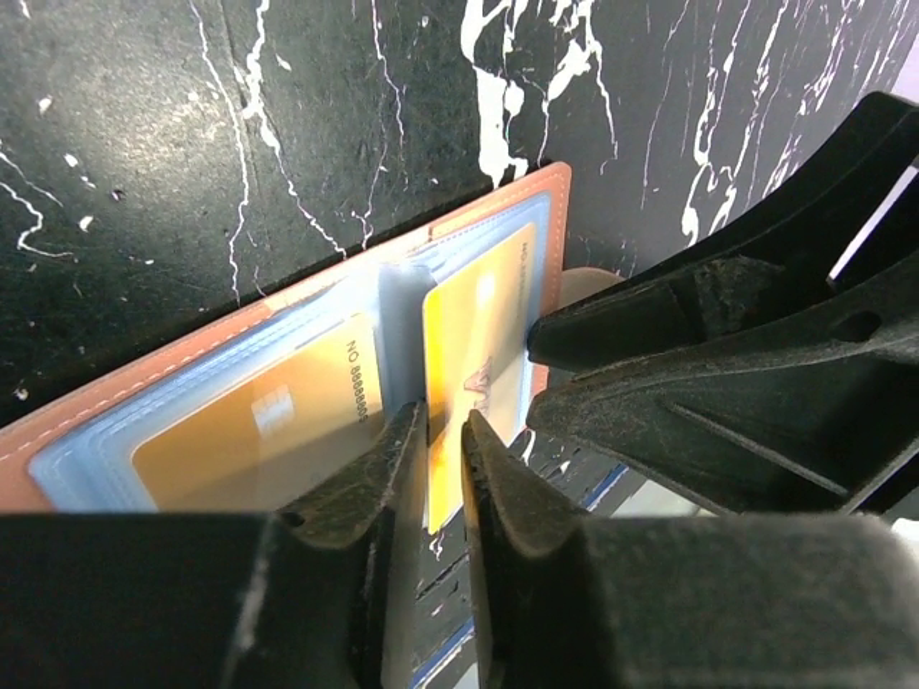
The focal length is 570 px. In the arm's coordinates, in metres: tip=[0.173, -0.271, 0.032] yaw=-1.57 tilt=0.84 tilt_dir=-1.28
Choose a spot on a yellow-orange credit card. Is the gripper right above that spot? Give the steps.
Yellow-orange credit card: at (285, 429)
Spot straight below the gripper: (435, 415)
Error right in the image ≈ -0.039 m
Error up in the image ≈ 0.021 m (measured in the arm's xy plane; from this camera angle, the point appears below the landing spot)
Image right, in the arm's axes = (cos(yaw), sin(yaw)) = (cos(-1.57), sin(-1.57)) = (0.001, -1.000)
Image up, in the arm's axes = (-sin(yaw), cos(yaw)) = (1.000, 0.001)
Move = error right × image right + error up × image up = -0.039 × (0.001, -1.000) + 0.021 × (1.000, 0.001) = (0.021, 0.039) m
New position = tip + move = (0.173, -0.271) + (0.021, 0.039) = (0.194, -0.232) m
Length of the move = √(0.021² + 0.039²) = 0.044 m
Lined up (within 0.02 m)? 0.044 ≥ 0.02, so no
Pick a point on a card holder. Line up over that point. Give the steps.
Card holder: at (84, 470)
Spot straight below the gripper: (435, 415)
Error right in the image ≈ -0.073 m
Error up in the image ≈ 0.035 m (measured in the arm's xy plane; from this camera angle, the point appears below the landing spot)
Image right, in the arm's axes = (cos(yaw), sin(yaw)) = (cos(-1.57), sin(-1.57)) = (0.001, -1.000)
Image up, in the arm's axes = (-sin(yaw), cos(yaw)) = (1.000, 0.001)
Move = error right × image right + error up × image up = -0.073 × (0.001, -1.000) + 0.035 × (1.000, 0.001) = (0.035, 0.073) m
New position = tip + move = (0.173, -0.271) + (0.035, 0.073) = (0.208, -0.198) m
Length of the move = √(0.035² + 0.073²) = 0.081 m
Lined up before the move (within 0.02 m)? 0.081 ≥ 0.02, so no
